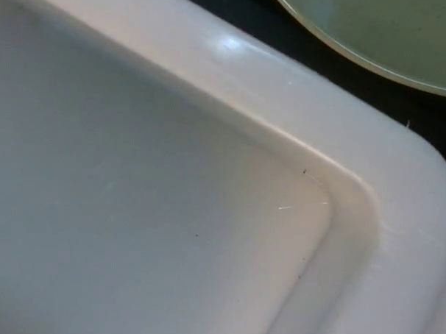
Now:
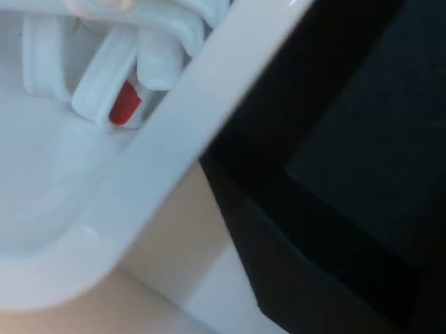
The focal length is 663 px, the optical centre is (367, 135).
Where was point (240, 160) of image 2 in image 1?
out of view
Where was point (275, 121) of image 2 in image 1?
out of view
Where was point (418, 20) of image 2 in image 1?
out of view
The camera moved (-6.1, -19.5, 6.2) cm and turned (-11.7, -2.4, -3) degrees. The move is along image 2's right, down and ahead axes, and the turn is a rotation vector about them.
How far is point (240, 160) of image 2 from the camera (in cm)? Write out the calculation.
In image 1: out of view, so can't triangulate
Depth by eye ≈ 24.2 cm
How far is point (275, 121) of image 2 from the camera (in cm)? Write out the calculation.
In image 1: out of view, so can't triangulate
Depth by eye ≈ 25.0 cm
